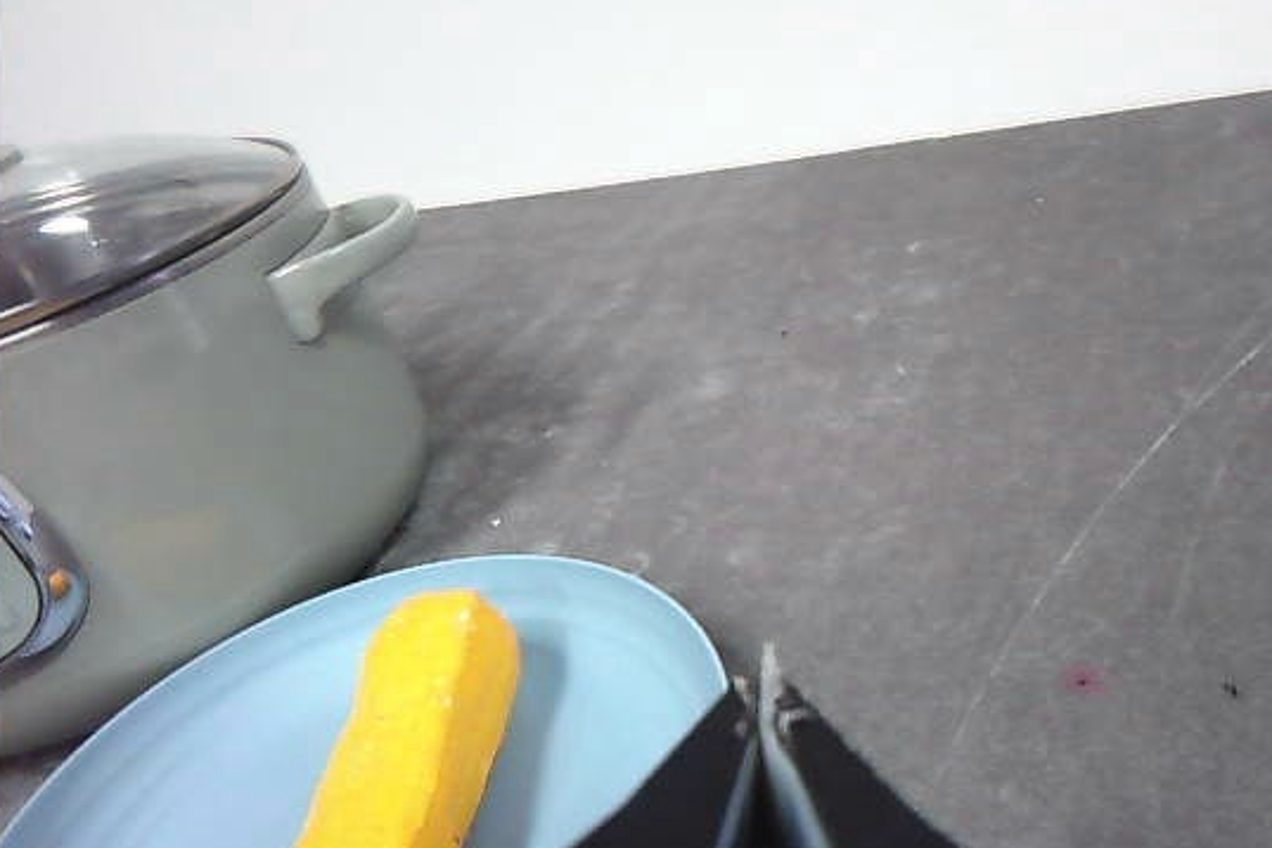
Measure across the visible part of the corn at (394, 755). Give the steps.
True span ≈ 3.9 cm
Endpoints: (339, 738), (485, 784)
Span in the image = √((485 - 339)² + (784 - 738)²) = 153 px
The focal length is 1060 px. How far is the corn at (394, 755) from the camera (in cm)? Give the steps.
Depth = focal length × true span / span in the image = 1060 × 3.9 / 153 = 27.0 cm
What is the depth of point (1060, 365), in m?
0.435
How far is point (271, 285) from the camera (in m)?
0.339
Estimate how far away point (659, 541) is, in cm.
38.9
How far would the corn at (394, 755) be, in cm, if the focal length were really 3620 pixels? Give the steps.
Depth = focal length × true span / span in the image = 3620 × 3.9 / 153 = 92.3 cm
